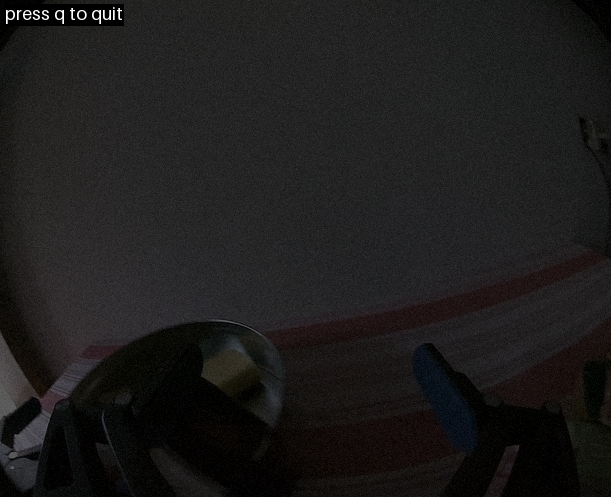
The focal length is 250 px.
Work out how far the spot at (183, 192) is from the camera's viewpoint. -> 36.0 cm
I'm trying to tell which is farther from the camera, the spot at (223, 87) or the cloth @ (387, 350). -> the spot at (223, 87)
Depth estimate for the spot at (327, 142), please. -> 34.2 cm
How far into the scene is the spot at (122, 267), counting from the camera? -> 39.3 cm
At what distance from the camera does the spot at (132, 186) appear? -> 35.5 cm
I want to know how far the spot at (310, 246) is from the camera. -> 38.2 cm
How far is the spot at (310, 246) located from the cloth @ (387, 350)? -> 19.1 cm
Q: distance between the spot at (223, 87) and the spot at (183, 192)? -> 17.7 cm
